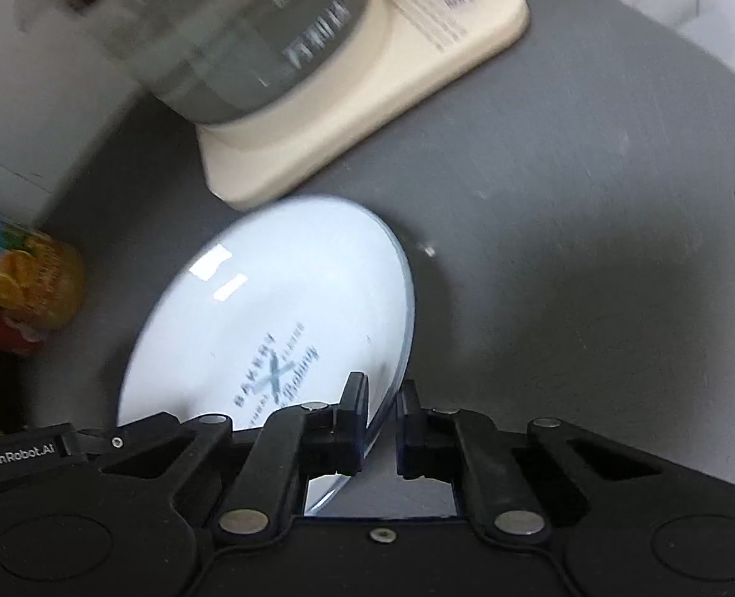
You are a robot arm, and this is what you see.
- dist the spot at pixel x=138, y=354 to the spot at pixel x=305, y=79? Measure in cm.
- The distance is about 16.6 cm.
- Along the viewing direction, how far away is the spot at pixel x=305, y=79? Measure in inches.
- About 8.6 in from the camera.
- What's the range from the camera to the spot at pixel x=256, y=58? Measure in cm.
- 20.1 cm, roughly.
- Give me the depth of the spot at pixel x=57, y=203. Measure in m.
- It's roughly 0.355 m from the lens.
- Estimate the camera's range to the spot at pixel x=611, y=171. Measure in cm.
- 18.8 cm or so.
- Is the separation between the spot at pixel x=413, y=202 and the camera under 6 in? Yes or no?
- no
